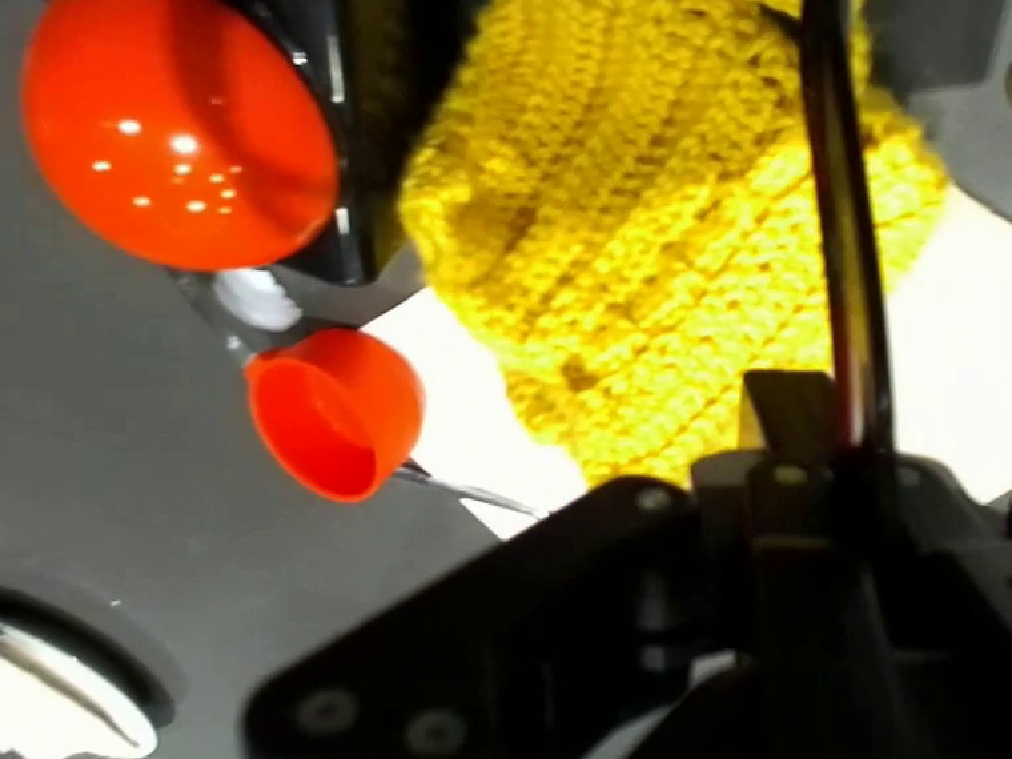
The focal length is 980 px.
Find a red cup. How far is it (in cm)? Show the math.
Pixel: (334, 386)
Edges: (279, 349), (397, 467)
Apparent size = sqrt((397 - 279)^2 + (467 - 349)^2) = 167 px
Actual size: about 7.1 cm
Depth = focal length * actual size / apparent size = 980 * 7.1 / 167 = 41.7 cm
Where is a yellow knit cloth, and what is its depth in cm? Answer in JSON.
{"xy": [613, 217], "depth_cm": 29.8}
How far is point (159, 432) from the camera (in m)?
0.540
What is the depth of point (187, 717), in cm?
82.9
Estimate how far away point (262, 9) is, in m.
0.247
